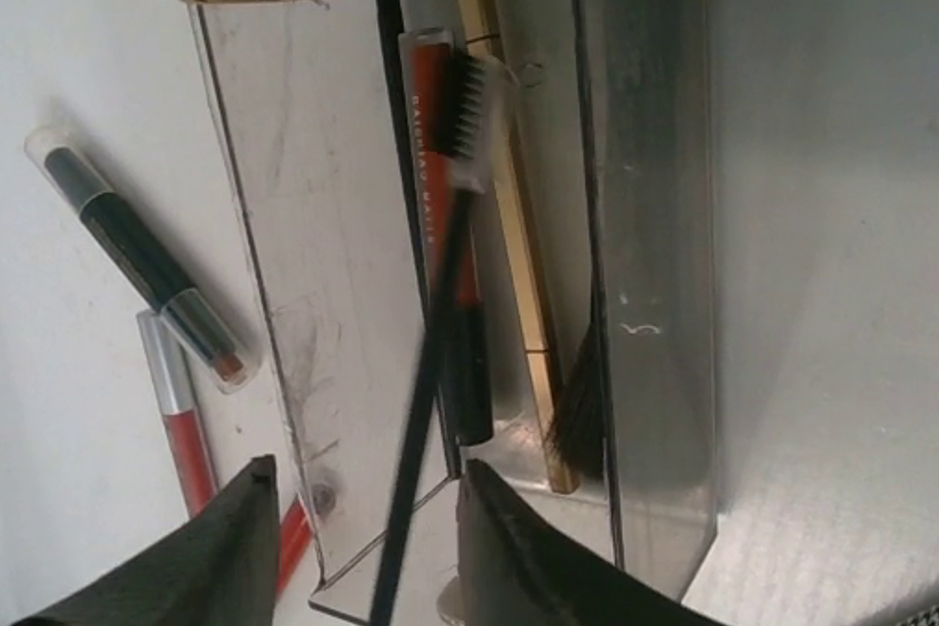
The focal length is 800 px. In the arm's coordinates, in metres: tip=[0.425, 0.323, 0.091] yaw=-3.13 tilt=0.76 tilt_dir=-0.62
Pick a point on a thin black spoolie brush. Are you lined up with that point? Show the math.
Thin black spoolie brush: at (434, 334)
Spot straight below the gripper: (538, 348)
Gap right in the picture ≈ -0.026 m
Gap up in the picture ≈ -0.001 m
Picture right, in the arm's axes = (cos(yaw), sin(yaw)) = (cos(-3.13), sin(-3.13)) = (-1.000, -0.012)
Picture up, in the arm's axes = (-sin(yaw), cos(yaw)) = (0.012, -1.000)
Move = gap right × picture right + gap up × picture up = -0.026 × (-1.000, -0.012) + (-0.001) × (0.012, -1.000) = (0.026, 0.001) m
Target = tip + move = (0.425, 0.323) + (0.026, 0.001) = (0.451, 0.324) m
Length of the move = √(0.026² + 0.001²) = 0.026 m
Lined up (within 0.02 m)? 0.026 ≥ 0.02, so no
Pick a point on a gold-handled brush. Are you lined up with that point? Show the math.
Gold-handled brush: at (521, 252)
Spot straight below the gripper: (538, 348)
Gap right in the picture ≈ -0.007 m
Gap up in the picture ≈ 0.023 m
Picture right, in the arm's axes = (cos(yaw), sin(yaw)) = (cos(-3.13), sin(-3.13)) = (-1.000, -0.012)
Picture up, in the arm's axes = (-sin(yaw), cos(yaw)) = (0.012, -1.000)
Move = gap right × picture right + gap up × picture up = -0.007 × (-1.000, -0.012) + 0.023 × (0.012, -1.000) = (0.007, -0.023) m
Target = tip + move = (0.425, 0.323) + (0.007, -0.023) = (0.432, 0.300) m
Length of the move = √(0.007² + (-0.023)²) = 0.024 m
Lined up (within 0.02 m)? 0.024 ≥ 0.02, so no
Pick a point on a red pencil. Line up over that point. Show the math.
Red pencil: at (434, 104)
Spot straight below the gripper: (538, 348)
Gap right in the picture ≈ -0.029 m
Gap up in the picture ≈ 0.056 m
Picture right, in the arm's axes = (cos(yaw), sin(yaw)) = (cos(-3.13), sin(-3.13)) = (-1.000, -0.012)
Picture up, in the arm's axes = (-sin(yaw), cos(yaw)) = (0.012, -1.000)
Move = gap right × picture right + gap up × picture up = -0.029 × (-1.000, -0.012) + 0.056 × (0.012, -1.000) = (0.030, -0.056) m
Target = tip + move = (0.425, 0.323) + (0.030, -0.056) = (0.455, 0.267) m
Length of the move = √(0.030² + (-0.056)²) = 0.064 m
Already lined up (within 0.02 m)? 0.064 ≥ 0.02, so no
